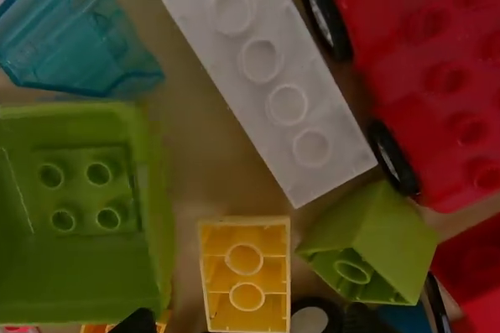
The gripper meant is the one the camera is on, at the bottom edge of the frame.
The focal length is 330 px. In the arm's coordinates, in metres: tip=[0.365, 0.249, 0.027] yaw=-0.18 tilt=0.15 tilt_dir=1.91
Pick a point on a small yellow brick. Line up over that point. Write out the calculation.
Small yellow brick: at (246, 278)
Spot straight below the gripper: (256, 275)
Gap right in the image ≈ -0.004 m
Gap up in the image ≈ -0.003 m
Image right, in the arm's axes = (cos(yaw), sin(yaw)) = (cos(-0.18), sin(-0.18)) = (0.984, -0.179)
Image up, in the arm's axes = (-sin(yaw), cos(yaw)) = (0.179, 0.984)
Move = gap right * image right + gap up * image up = -0.004 * (0.984, -0.179) + (-0.003) * (0.179, 0.984) = (-0.004, -0.002) m
Target = tip + move = (0.365, 0.249) + (-0.004, -0.002) = (0.361, 0.247) m
Distance to move = sqrt((-0.004)^2 + (-0.002)^2) = 0.004 m
Lined up already (within 0.02 m)? 0.004 < 0.02, so yes
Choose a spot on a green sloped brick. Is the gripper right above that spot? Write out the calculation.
Green sloped brick: at (368, 242)
Spot straight below the gripper: (256, 275)
Gap right in the image ≈ 0.037 m
Gap up in the image ≈ 0.017 m
Image right, in the arm's axes = (cos(yaw), sin(yaw)) = (cos(-0.18), sin(-0.18)) = (0.984, -0.179)
Image up, in the arm's axes = (-sin(yaw), cos(yaw)) = (0.179, 0.984)
Move = gap right * image right + gap up * image up = 0.037 * (0.984, -0.179) + 0.017 * (0.179, 0.984) = (0.039, 0.010) m
Target = tip + move = (0.365, 0.249) + (0.039, 0.010) = (0.404, 0.259) m
Distance to move = sqrt(0.039^2 + 0.010^2) = 0.040 m
Lined up (within 0.02 m)? 0.040 >= 0.02, so no
